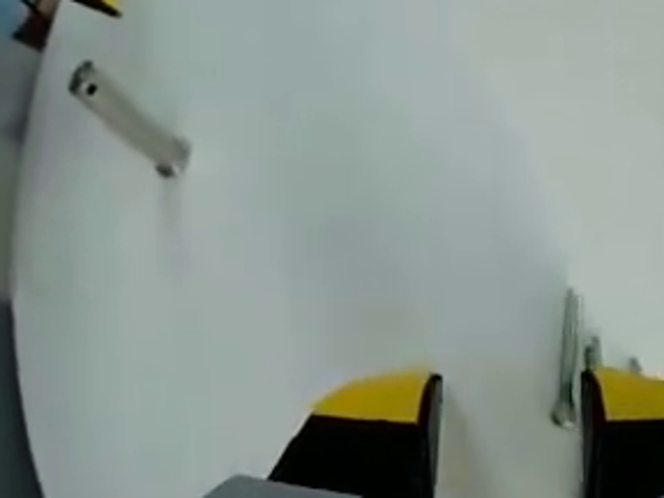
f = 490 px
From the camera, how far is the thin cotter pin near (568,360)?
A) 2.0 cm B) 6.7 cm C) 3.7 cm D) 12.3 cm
D

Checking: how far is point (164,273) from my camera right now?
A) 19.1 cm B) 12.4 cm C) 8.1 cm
A

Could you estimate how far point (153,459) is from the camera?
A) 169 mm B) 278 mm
A

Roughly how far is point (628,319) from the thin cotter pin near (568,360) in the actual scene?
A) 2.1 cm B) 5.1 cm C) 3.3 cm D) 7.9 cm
A

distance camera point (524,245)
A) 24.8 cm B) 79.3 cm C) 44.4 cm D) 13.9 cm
D

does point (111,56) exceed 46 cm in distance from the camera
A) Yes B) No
B

